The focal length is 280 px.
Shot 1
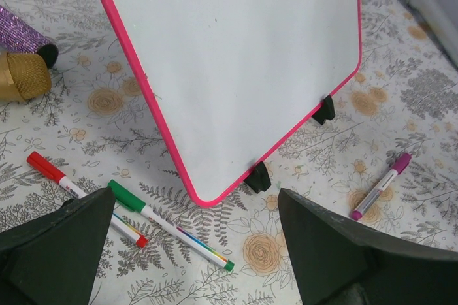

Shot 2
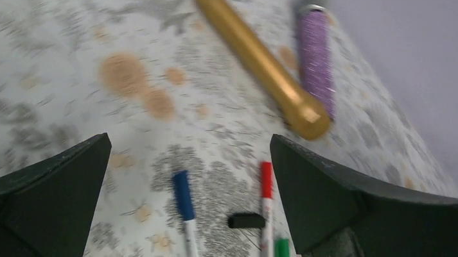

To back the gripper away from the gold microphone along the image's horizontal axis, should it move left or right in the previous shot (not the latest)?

Right

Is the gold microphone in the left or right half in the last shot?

Right

